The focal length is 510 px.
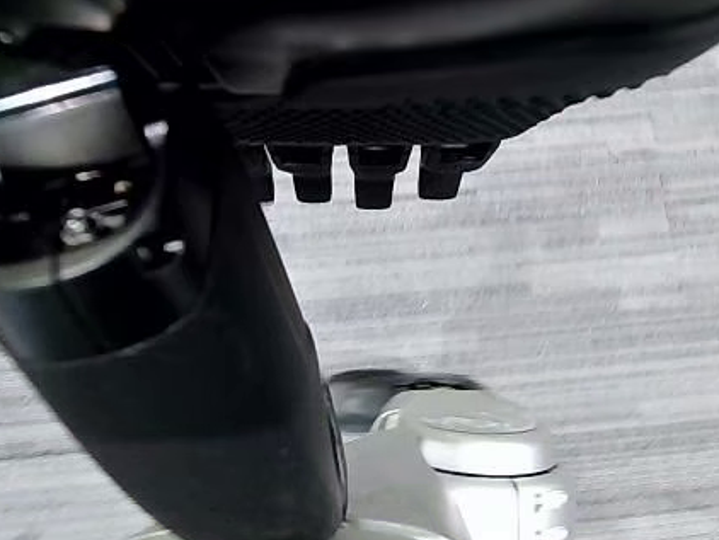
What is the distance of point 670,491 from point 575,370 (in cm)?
18.2

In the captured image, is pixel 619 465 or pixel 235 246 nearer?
pixel 235 246

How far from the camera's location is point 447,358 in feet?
1.990

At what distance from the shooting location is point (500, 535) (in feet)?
0.862

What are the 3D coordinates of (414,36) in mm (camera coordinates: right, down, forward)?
(5, -23, 52)

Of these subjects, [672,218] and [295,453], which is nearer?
[295,453]

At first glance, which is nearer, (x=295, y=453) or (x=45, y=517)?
(x=295, y=453)

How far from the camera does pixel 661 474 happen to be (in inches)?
23.96

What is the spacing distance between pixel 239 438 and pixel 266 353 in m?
0.012

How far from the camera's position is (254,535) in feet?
0.286

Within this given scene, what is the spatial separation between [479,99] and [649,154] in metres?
0.703

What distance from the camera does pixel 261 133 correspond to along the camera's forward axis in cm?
7.3

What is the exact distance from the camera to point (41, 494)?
55.9 cm

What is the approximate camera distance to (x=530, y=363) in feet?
2.010

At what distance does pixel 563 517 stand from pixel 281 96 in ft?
0.955

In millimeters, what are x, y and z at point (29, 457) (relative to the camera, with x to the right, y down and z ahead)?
(-378, 215, 566)

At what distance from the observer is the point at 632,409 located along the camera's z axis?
614 millimetres

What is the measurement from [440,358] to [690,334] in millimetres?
306

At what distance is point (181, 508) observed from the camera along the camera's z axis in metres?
0.072

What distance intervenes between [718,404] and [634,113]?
1.224 feet

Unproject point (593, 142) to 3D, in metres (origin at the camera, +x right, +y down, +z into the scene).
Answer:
(0.293, -0.160, 0.667)
